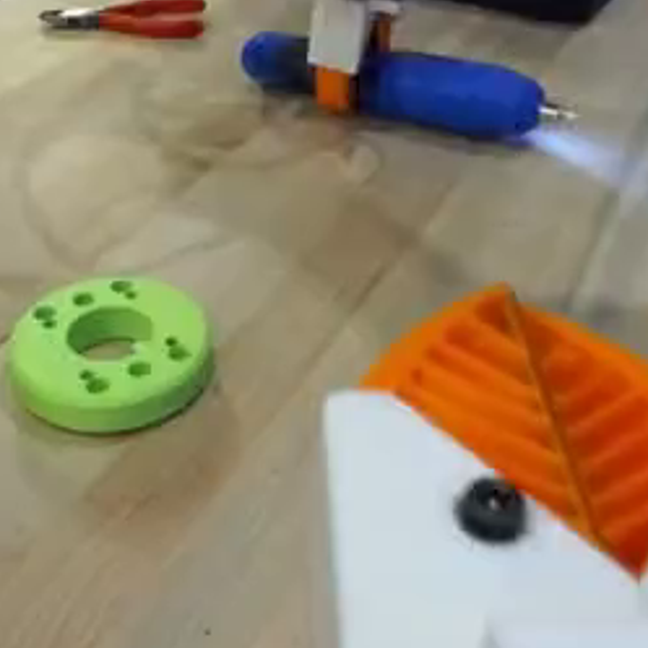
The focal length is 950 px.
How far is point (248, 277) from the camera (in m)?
0.491
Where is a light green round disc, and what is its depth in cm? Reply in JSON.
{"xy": [126, 313], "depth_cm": 43.5}
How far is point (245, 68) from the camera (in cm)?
64.6
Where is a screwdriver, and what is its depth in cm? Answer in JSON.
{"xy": [474, 100], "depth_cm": 59.0}
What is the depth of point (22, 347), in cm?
41.2
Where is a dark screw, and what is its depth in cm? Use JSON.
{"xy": [490, 503], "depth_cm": 11.2}
